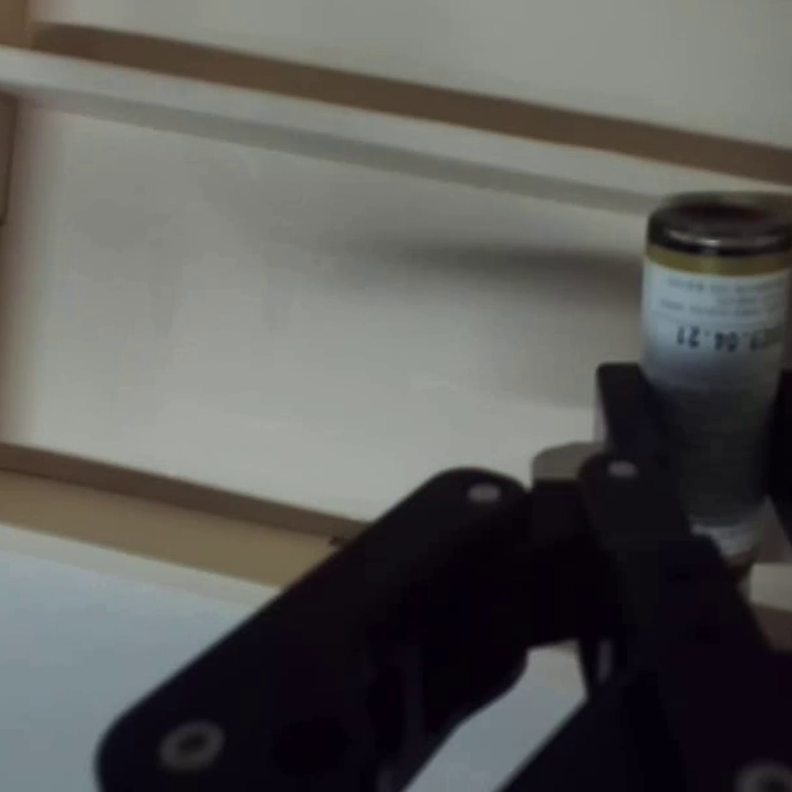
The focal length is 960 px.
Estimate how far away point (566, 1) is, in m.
0.186
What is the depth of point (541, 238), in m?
0.193
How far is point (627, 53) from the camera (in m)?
0.186
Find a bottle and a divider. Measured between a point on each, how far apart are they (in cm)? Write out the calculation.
Bottle: pixel (720, 322), depth ~ 15.3 cm
Divider: pixel (284, 117), depth ~ 17.6 cm
Gap across the image ~ 8.4 cm
Depth gap = 17.6 - 15.3 = 2.3 cm
Total distance = sqrt(gap across the image**2 + depth gap**2) = sqrt(8.4**2 + 2.3**2) = 8.7 cm
